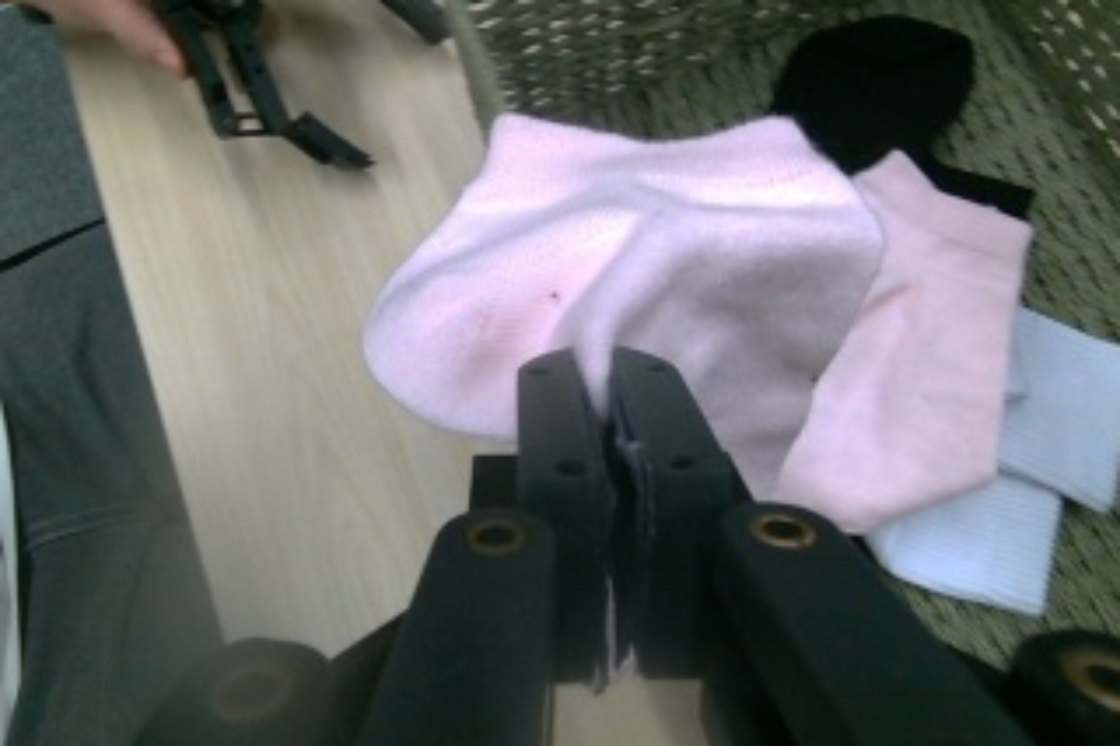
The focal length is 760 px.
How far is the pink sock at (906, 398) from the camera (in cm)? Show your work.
Real size ≈ 13.6 cm
Edges: (874, 526), (958, 200)
Apparent size = √((958 - 874)² + (526 - 200)²) = 337 px
Distance = focal length · real size / apparent size = 760 · 13.6 / 337 = 30.7 cm
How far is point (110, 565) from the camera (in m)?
0.443
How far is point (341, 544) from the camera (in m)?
0.345
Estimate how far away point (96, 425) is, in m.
0.454
